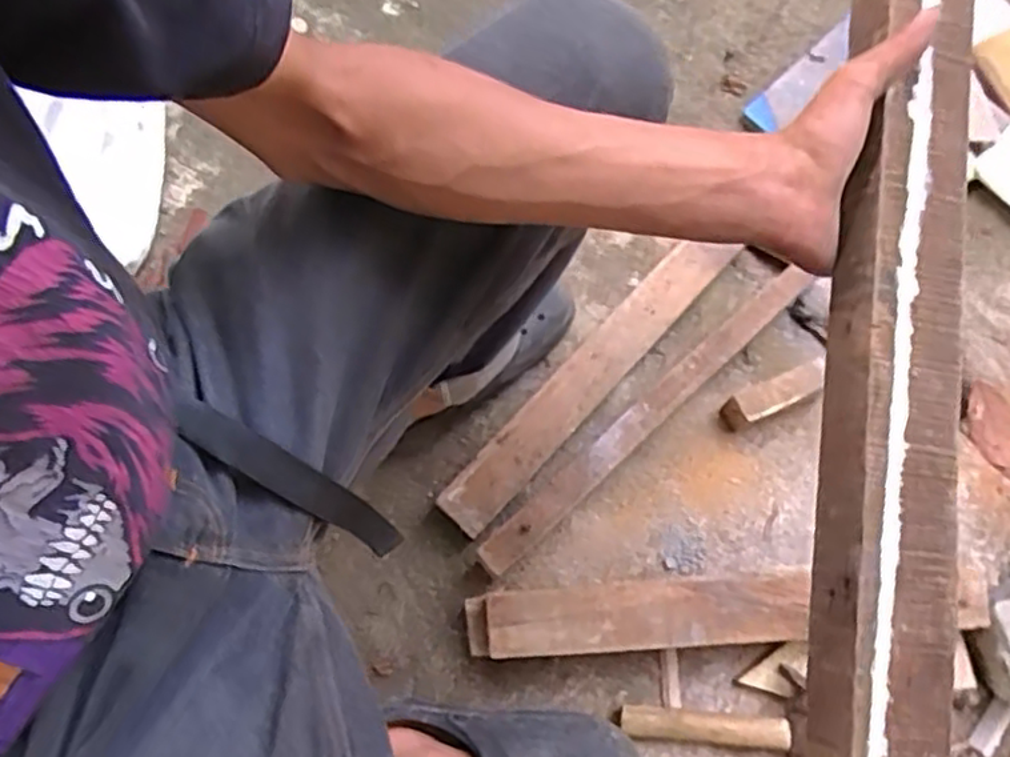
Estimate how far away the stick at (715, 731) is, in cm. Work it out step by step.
Opposite edges: (617, 719), (791, 736)
True size ≈ 17.6 cm
Size in the image = √((791 − 617)² + (736 − 719)²) = 175 px
Focal length ≈ 780 px
Depth = focal length × true size / size in the image = 780 × 17.6 / 175 = 78.4 cm
